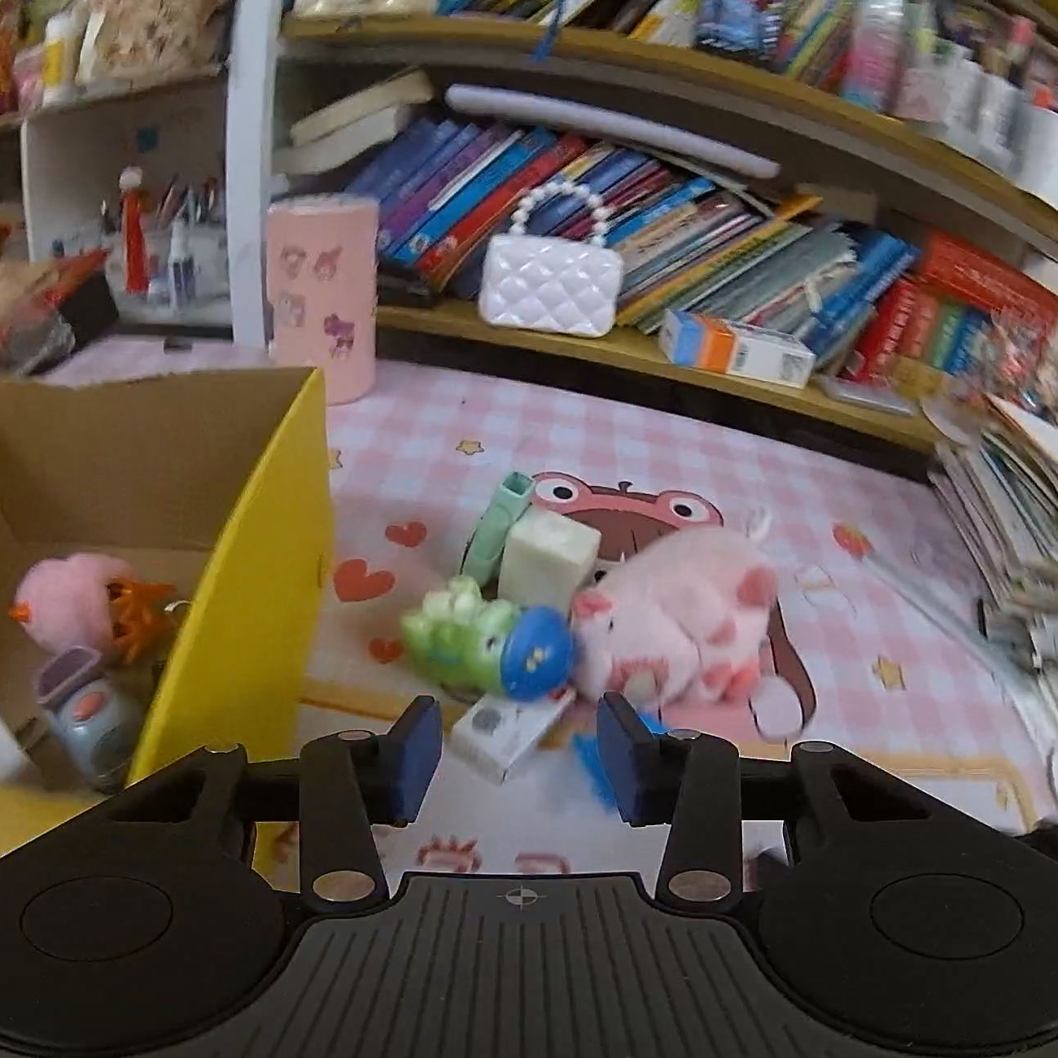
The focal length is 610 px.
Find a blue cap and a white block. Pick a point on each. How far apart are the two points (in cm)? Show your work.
Blue cap: pixel (538, 654), depth ≈ 24.2 cm
White block: pixel (548, 562), depth ≈ 29.7 cm
Difference in the image plane ≈ 3.7 cm
Depth difference = 29.7 − 24.2 = 5.5 cm
Straight-line distance = √(difference in the image plane² + depth difference²) = √(3.7² + 5.5²) = 6.6 cm
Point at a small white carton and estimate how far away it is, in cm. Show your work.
Location: (507, 733)
Edge pixels: (484, 696), (537, 746)
Size in the image = √((537 − 484)² + (746 − 696)²) = 73 px
Physical size ≈ 3.2 cm
Distance = focal length × physical size ÷ size in the image = 610 × 3.2 ÷ 73 = 26.7 cm
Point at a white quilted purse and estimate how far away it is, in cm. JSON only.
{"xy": [552, 281], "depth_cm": 50.7}
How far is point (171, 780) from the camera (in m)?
0.081
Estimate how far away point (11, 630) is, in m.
0.253
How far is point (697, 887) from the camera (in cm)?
6.0
